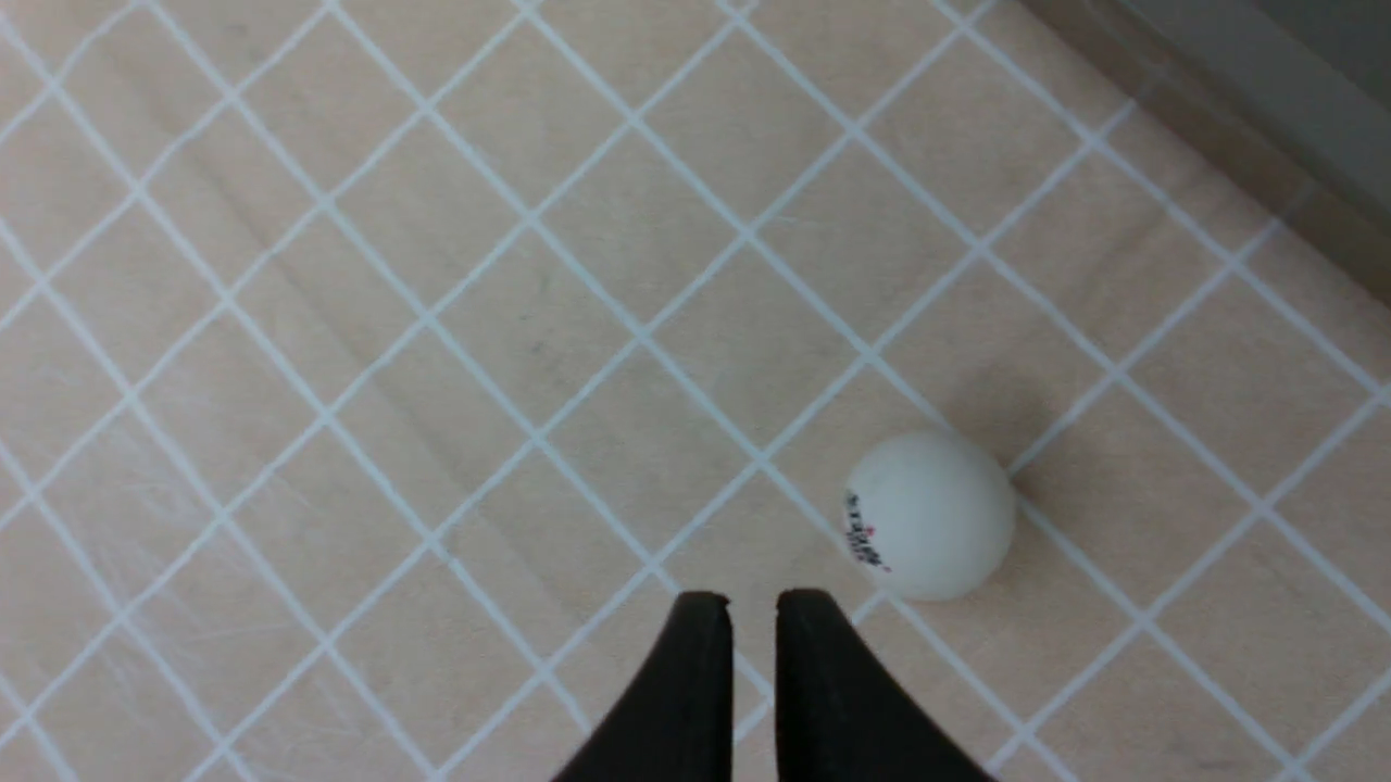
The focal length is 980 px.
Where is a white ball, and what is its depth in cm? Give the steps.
Location: (929, 492)
Edges: (930, 430), (930, 600)
Apparent size = 600 - 430 = 170 px
True size ≈ 3.8 cm
Depth = focal length × true size / apparent size = 980 × 3.8 / 170 = 21.9 cm
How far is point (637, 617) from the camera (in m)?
0.259
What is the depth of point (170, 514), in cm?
28.1
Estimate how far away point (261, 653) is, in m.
0.272
